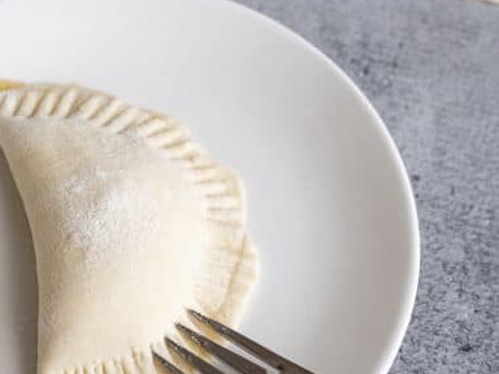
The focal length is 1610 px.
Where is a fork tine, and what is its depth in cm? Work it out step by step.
Location: (242, 340)
Edges: (189, 311), (290, 365)
Size in the image = √((290 − 189)² + (365 − 311)²) = 115 px
Real size ≈ 3.7 cm
Depth = focal length × real size / size in the image = 1610 × 3.7 / 115 = 51.8 cm
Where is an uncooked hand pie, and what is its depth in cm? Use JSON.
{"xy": [117, 239], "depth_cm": 52.7}
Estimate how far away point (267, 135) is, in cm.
57.3
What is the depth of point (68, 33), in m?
0.597
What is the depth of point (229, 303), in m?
0.534
